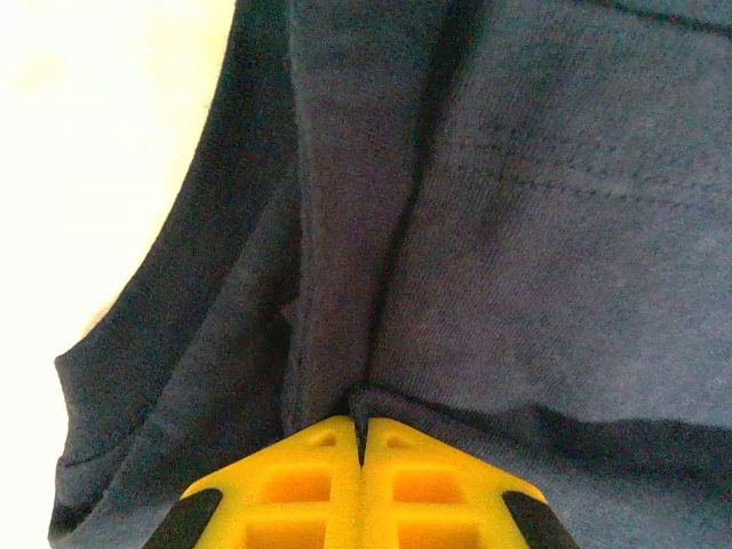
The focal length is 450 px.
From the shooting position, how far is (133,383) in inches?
4.09

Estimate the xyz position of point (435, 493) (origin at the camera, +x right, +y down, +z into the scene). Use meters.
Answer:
(0.012, 0.035, 0.072)

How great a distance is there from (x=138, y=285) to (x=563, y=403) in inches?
3.78

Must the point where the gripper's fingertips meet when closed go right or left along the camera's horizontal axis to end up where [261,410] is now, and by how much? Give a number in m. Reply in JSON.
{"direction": "left", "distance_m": 0.023}

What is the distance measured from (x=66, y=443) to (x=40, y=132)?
0.072 m

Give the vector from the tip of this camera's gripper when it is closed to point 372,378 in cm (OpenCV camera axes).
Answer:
(0.2, -1.3, 0.4)

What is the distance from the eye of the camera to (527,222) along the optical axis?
0.085 meters

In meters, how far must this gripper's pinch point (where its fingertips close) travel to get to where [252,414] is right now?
0.027

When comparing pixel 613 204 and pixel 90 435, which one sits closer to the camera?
pixel 613 204

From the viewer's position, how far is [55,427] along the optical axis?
108mm

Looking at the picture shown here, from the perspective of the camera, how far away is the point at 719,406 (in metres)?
0.098

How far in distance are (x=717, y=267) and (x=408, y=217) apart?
6.1 cm

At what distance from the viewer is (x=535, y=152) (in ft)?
0.267

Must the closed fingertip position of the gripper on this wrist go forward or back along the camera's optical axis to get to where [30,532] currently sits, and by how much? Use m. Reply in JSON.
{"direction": "forward", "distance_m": 0.022}

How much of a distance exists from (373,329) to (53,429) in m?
0.082

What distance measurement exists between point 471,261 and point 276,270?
0.131ft

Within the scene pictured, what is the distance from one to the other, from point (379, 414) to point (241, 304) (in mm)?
37

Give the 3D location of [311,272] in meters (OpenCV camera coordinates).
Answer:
(-0.009, -0.001, 0.086)

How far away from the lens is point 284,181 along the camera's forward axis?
9.2 centimetres

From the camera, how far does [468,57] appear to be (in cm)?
7.9

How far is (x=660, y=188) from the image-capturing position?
3.26 inches

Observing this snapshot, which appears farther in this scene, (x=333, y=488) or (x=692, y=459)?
(x=692, y=459)

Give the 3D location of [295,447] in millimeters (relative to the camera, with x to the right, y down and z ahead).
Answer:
(-11, 29, 77)

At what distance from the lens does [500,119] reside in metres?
0.082
